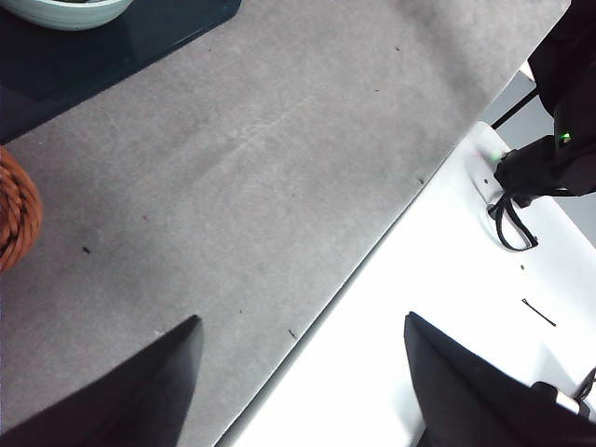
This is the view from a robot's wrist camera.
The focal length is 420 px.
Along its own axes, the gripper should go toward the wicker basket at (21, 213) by 14.2 cm left and 0.2 cm up.
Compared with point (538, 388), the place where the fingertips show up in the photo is higher.
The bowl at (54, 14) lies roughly 29.6 cm from the fingertips.
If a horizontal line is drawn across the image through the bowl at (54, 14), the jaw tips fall below it.
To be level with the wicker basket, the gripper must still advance 9.5 cm.
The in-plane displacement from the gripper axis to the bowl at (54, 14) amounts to 17.2 cm left and 10.4 cm up.
